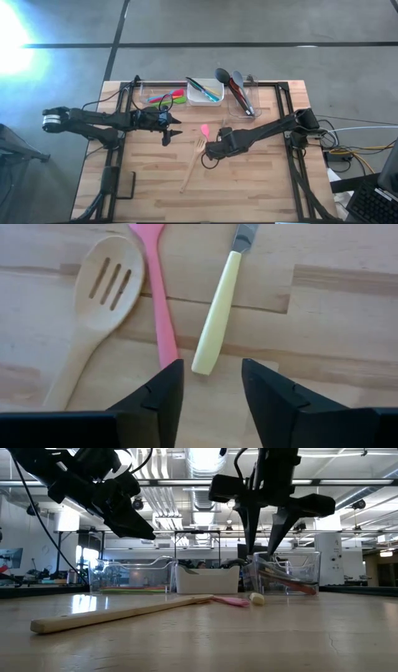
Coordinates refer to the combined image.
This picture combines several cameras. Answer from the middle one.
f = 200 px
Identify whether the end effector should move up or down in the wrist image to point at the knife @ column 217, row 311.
Up.
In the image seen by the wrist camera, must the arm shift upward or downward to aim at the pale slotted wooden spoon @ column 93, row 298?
Up.
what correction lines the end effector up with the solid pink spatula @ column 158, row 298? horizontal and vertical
4.7 centimetres to the left, 2.1 centimetres up.
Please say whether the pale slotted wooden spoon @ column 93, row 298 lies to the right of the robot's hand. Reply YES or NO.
NO.
